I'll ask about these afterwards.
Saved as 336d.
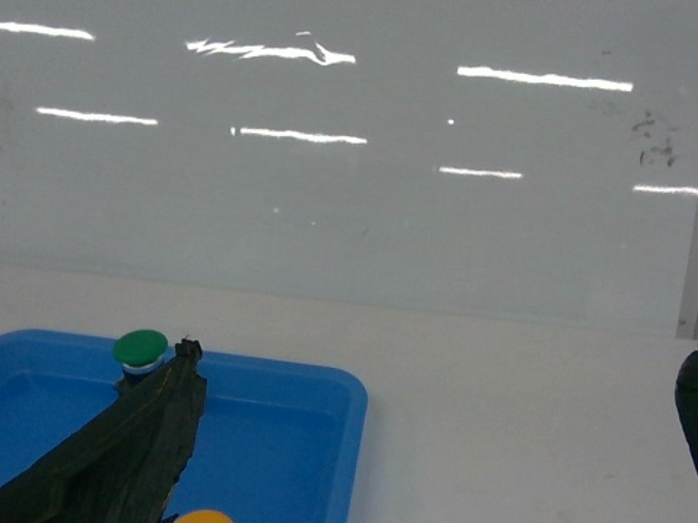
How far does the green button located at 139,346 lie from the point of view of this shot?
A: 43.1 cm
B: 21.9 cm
A
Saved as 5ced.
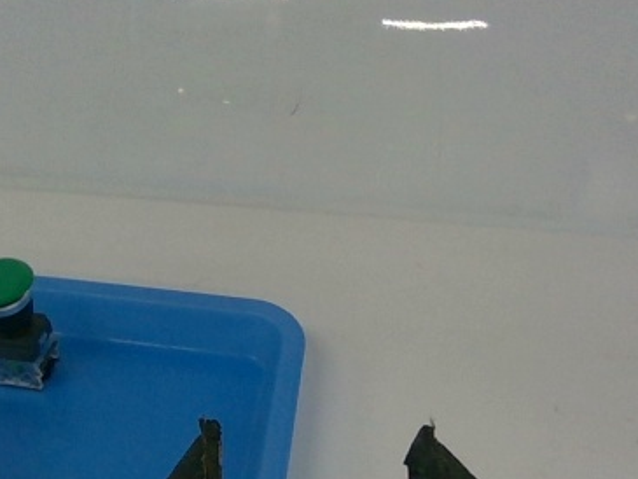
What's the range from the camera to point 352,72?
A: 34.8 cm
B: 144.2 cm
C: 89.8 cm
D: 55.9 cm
D
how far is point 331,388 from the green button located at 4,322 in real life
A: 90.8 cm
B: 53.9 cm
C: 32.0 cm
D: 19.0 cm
D
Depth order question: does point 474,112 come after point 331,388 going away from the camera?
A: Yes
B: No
A
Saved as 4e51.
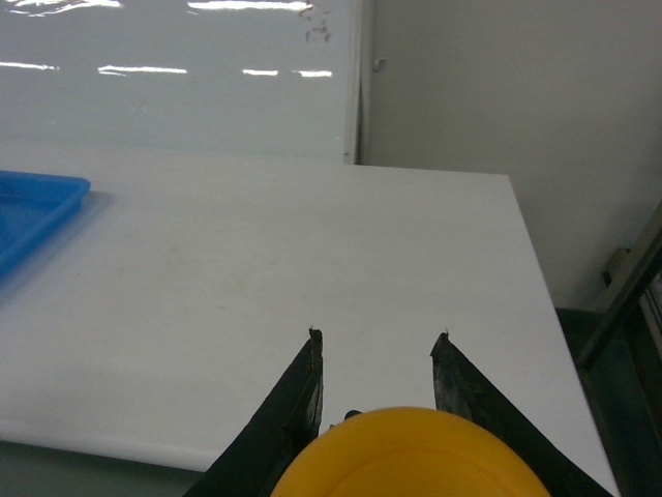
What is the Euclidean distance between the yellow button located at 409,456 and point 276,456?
2.0 cm
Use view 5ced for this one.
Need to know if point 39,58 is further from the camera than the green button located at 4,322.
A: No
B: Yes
B
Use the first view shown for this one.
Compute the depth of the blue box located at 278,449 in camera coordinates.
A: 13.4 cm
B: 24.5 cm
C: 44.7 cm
C
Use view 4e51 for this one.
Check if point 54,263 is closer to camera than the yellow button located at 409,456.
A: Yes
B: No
B
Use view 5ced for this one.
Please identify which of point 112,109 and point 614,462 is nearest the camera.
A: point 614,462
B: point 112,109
A
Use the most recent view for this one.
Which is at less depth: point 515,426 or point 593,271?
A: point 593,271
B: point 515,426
B
